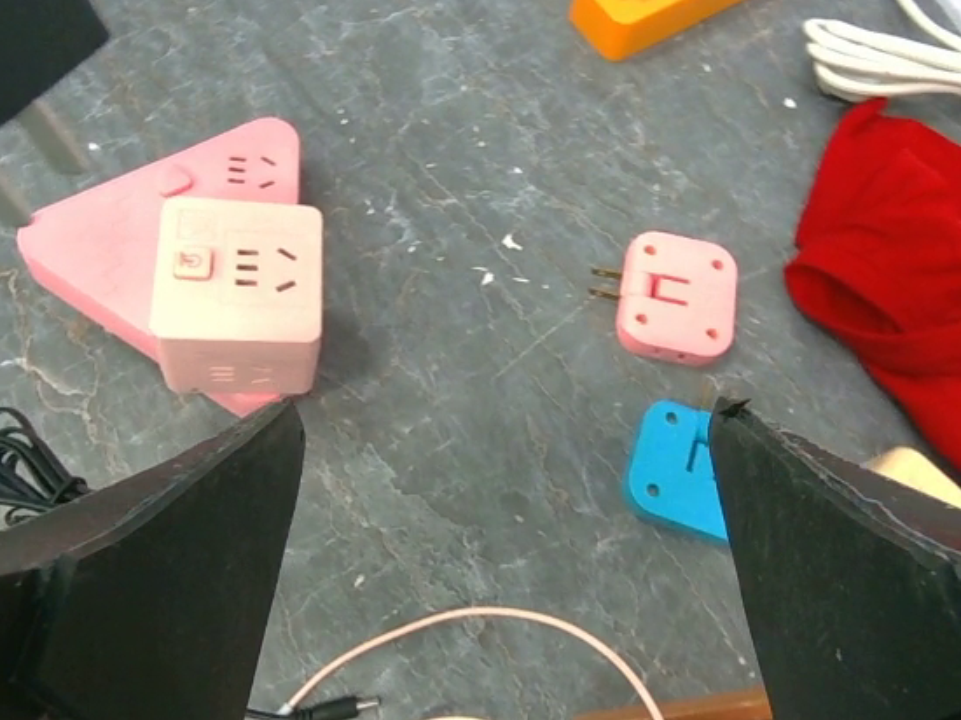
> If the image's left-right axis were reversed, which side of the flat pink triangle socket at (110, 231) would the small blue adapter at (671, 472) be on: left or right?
Left.
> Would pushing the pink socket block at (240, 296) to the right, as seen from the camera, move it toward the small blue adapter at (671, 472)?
Yes.
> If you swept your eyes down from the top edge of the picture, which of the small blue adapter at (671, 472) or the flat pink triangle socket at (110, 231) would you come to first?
The flat pink triangle socket.
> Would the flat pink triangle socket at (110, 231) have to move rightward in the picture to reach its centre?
Yes.
